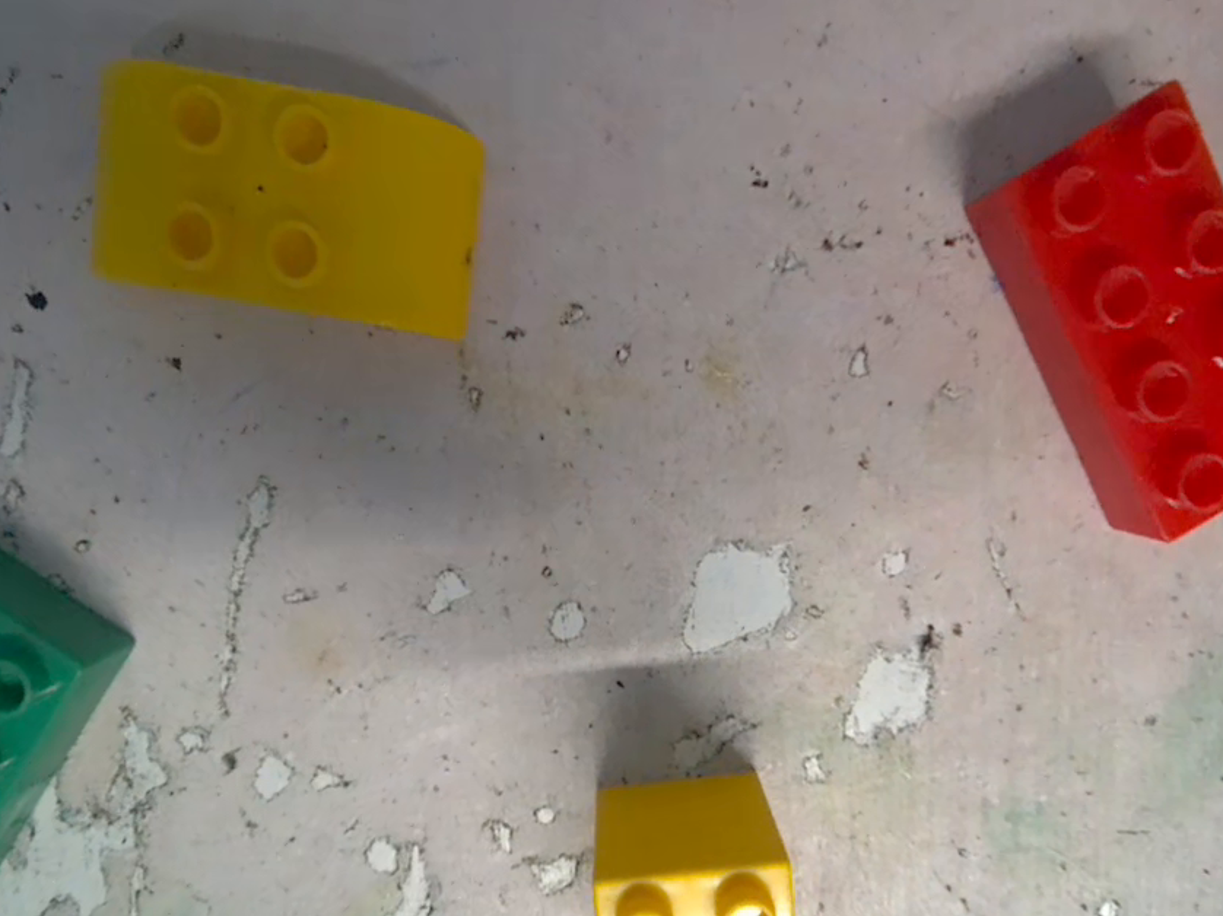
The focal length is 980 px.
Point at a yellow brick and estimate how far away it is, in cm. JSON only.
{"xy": [286, 199], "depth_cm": 15.6}
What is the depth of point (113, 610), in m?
0.183
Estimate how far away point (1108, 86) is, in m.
0.175
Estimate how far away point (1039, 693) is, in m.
0.191
